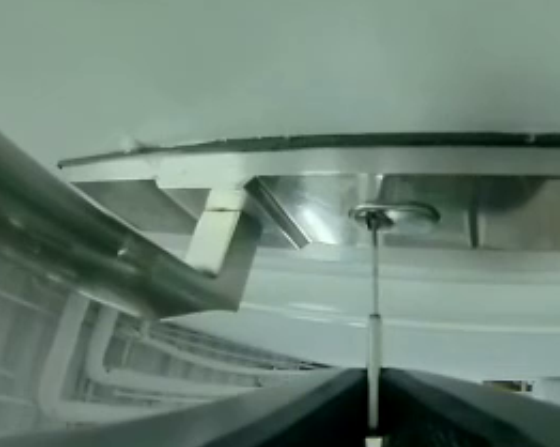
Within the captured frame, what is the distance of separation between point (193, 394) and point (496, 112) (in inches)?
80.44

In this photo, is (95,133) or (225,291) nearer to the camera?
(225,291)

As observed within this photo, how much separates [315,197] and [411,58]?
0.207ft

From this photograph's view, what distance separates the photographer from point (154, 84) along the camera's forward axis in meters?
0.112

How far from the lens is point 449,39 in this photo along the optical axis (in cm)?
6.4

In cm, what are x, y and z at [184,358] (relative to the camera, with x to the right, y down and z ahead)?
(-51.1, 68.5, 165.5)

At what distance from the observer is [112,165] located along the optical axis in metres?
0.163

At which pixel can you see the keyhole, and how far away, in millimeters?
(390, 219), 125 millimeters

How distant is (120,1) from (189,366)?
197.0 centimetres

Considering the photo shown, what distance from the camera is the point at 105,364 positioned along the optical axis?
4.244ft

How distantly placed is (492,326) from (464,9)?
0.864 feet

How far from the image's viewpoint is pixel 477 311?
221 mm

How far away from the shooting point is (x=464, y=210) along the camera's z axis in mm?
104

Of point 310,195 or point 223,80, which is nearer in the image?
point 223,80

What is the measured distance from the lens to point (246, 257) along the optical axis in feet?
0.459

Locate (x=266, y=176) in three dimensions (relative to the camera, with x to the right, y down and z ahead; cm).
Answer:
(-0.5, -1.7, 12.0)

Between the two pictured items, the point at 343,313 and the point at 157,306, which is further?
the point at 343,313

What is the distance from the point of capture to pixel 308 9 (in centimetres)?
7.1

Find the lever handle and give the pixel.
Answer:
[11,204]
